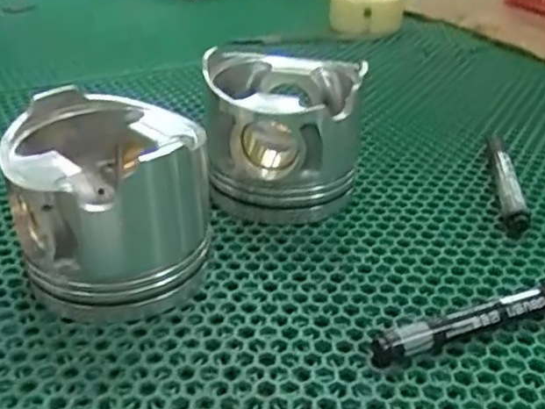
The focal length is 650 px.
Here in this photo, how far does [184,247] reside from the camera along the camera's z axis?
0.36 m

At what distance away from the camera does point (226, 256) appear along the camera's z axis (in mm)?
412

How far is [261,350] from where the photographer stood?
34.2 cm

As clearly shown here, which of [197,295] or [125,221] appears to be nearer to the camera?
[125,221]

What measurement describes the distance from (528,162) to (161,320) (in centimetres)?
33.5

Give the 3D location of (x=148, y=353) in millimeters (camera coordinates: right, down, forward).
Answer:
(-65, 79, 340)

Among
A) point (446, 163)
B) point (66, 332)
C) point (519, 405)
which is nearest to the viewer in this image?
point (519, 405)

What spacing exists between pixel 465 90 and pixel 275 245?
0.34 meters

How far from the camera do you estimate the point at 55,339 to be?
1.138 ft

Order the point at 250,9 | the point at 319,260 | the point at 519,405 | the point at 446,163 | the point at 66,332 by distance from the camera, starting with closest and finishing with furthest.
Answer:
the point at 519,405
the point at 66,332
the point at 319,260
the point at 446,163
the point at 250,9

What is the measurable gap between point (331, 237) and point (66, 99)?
18.9cm

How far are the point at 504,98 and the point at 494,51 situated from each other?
154 mm

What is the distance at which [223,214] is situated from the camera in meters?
0.45

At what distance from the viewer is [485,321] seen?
1.143ft

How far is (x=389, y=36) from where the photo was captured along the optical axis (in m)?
0.79

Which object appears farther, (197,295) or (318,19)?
(318,19)

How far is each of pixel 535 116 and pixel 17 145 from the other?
47.0cm

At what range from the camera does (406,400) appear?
317 mm

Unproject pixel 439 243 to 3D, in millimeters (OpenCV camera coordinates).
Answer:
(111, 26, 431)

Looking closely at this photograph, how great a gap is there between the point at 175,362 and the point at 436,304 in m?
0.15

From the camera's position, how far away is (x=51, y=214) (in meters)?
0.32

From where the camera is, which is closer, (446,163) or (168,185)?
(168,185)

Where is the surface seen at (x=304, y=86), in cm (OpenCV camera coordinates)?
(2.4, -8.6, 47.2)
